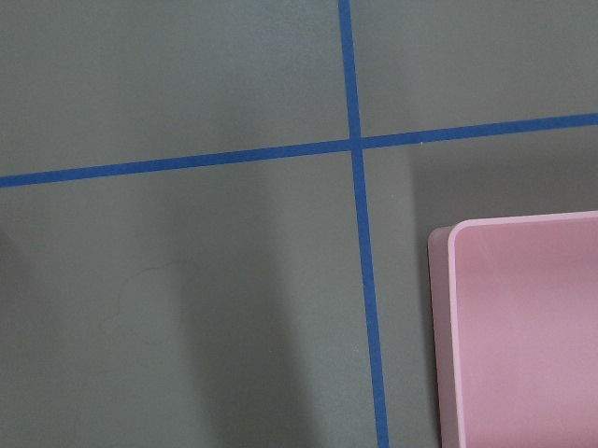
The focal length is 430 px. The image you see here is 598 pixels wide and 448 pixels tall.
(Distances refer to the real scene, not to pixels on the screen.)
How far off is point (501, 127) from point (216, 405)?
1.169 ft

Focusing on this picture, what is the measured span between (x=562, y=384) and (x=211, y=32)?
43.9cm

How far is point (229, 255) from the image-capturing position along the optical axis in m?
0.39

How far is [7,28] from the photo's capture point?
399mm

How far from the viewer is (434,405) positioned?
0.38 meters

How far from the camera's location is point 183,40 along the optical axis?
1.279ft

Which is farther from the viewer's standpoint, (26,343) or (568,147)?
(26,343)

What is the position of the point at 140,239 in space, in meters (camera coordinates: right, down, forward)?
(-0.147, 0.015, 0.397)

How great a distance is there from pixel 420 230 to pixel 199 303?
0.688 feet

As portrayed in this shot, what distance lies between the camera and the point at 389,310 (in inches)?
15.16

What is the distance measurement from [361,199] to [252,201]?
0.10 meters

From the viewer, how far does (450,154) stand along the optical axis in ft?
1.24

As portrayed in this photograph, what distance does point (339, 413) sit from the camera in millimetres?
390

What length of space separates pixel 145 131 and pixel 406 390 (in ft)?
1.09

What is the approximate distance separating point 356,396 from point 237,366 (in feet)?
0.36

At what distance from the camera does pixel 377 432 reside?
0.39m

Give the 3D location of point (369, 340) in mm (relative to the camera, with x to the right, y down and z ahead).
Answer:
(62, 105, 387)

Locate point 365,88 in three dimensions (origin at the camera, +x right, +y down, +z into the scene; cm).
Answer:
(5.8, -11.9, 38.2)

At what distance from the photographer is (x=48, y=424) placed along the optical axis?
0.41m

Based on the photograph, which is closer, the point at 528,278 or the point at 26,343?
the point at 528,278
